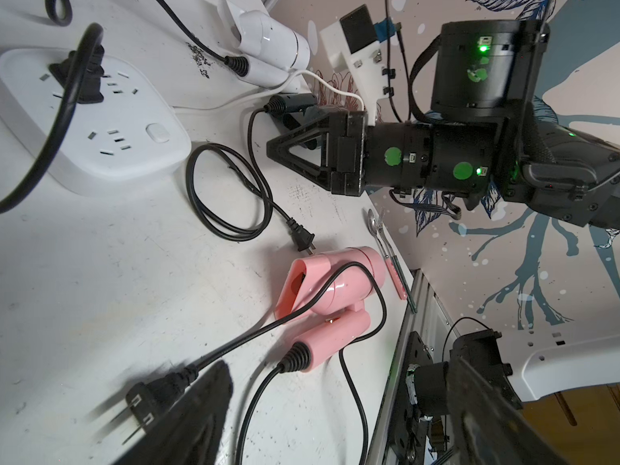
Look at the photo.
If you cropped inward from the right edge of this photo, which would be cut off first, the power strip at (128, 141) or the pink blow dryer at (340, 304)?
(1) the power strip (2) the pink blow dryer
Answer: 2
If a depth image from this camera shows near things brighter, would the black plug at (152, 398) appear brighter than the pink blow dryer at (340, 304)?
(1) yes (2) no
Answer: 1
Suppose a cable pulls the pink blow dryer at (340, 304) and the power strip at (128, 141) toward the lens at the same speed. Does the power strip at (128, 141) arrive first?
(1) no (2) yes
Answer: 2
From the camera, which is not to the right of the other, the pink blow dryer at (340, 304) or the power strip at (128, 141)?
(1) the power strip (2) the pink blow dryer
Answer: 1
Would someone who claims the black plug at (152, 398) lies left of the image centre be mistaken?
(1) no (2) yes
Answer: 1
